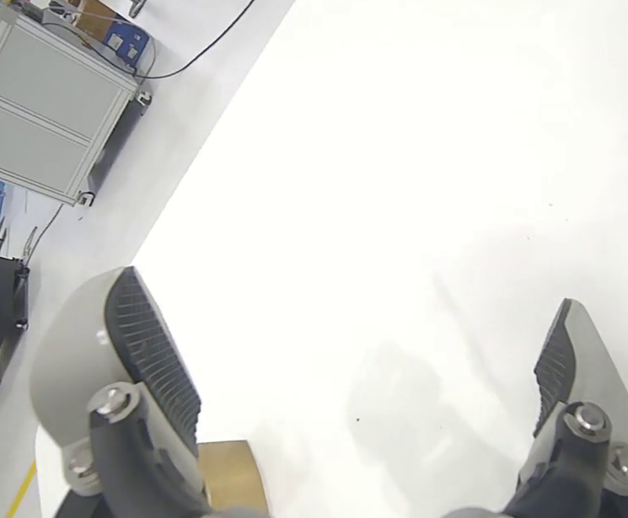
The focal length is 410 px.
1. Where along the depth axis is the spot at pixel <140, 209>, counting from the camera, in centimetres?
Depth: 226.9 cm.
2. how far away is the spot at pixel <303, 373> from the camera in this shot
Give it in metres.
I'd estimate 0.211 m.
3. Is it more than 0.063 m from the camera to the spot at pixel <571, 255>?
Yes.
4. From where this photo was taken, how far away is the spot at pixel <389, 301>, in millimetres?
Estimated at 186 mm.
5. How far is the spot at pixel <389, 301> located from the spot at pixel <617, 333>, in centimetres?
Straight line: 9.3 cm.
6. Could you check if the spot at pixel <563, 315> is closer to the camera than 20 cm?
Yes.
